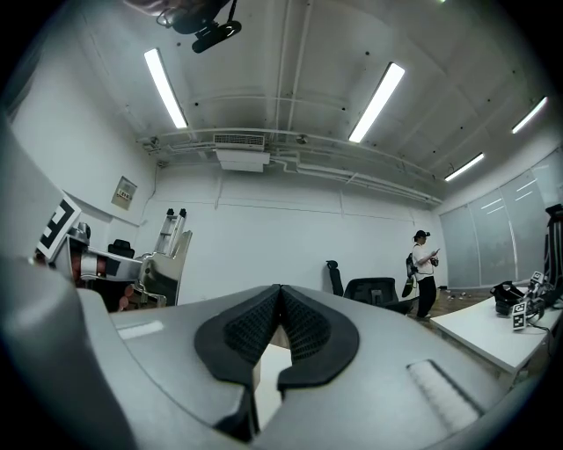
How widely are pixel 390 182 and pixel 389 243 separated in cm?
435.6

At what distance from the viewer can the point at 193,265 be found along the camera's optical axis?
6708mm

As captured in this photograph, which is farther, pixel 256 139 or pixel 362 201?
pixel 362 201

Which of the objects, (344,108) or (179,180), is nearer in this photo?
(344,108)

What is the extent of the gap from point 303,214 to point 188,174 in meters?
8.823

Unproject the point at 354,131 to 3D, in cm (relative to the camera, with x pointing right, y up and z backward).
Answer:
(333.0, 391.9, -465.9)

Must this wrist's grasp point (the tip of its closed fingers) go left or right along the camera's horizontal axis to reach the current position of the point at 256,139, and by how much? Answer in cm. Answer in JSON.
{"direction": "left", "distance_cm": 108.3}

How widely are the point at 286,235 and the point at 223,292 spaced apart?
4692 mm

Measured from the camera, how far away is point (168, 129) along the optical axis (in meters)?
5.900

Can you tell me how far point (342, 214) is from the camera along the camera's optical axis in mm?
8308

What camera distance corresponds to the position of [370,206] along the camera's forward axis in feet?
28.503

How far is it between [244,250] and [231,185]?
4.454 metres

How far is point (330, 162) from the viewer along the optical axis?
8563 mm

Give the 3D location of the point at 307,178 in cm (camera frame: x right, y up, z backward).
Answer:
(212.3, 301.9, -905.5)

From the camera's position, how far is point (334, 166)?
850.0 cm

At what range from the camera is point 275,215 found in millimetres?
7986

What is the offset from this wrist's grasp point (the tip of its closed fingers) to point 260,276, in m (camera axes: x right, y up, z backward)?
(-0.892, -2.922, -6.701)

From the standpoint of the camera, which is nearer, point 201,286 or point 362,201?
point 201,286

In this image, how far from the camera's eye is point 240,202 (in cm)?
815.4

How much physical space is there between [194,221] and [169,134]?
543.3cm

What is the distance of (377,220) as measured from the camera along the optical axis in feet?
27.473

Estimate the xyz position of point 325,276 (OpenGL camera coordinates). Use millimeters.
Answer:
(2687, -3127, -6955)

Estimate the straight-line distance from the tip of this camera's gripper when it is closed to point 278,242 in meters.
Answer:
7.452

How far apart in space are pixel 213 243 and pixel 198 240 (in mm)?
999

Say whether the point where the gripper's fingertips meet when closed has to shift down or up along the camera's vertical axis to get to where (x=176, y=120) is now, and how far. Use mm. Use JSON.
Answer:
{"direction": "up", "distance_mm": 4576}
